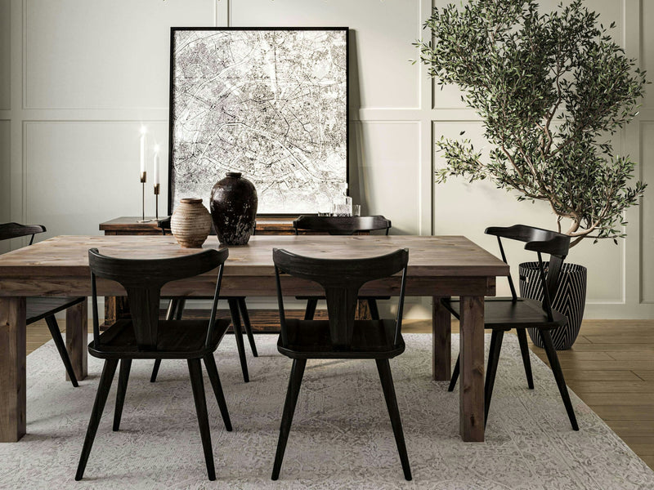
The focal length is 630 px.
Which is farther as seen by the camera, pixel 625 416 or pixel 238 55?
pixel 238 55

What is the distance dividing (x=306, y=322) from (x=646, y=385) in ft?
6.05

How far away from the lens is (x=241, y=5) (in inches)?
179

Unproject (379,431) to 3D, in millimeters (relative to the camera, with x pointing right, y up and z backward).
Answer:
(217, -767, -2590)

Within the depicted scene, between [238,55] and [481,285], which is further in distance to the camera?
[238,55]

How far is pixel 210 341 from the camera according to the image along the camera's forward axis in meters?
2.33

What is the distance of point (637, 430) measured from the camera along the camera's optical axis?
2.62 meters

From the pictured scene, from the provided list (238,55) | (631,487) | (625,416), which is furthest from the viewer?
(238,55)

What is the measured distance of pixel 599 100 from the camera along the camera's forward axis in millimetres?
3977

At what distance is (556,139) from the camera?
4.60 metres

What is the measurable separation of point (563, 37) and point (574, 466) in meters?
2.76

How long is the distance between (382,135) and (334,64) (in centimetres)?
61

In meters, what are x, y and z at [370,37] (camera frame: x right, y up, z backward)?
(0.32, 1.51, -4.57)

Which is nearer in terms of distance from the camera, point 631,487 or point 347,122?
point 631,487

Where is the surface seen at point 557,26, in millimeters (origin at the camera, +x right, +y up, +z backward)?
(1442, 1370, -3951)

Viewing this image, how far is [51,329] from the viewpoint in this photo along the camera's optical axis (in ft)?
9.70

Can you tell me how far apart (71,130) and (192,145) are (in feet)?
2.99

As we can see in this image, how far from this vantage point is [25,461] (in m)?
2.32

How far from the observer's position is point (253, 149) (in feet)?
14.9

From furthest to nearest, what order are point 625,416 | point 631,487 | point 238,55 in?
point 238,55 → point 625,416 → point 631,487

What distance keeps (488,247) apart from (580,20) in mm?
1672

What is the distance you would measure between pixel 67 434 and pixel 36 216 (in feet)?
8.46

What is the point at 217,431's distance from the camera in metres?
2.60
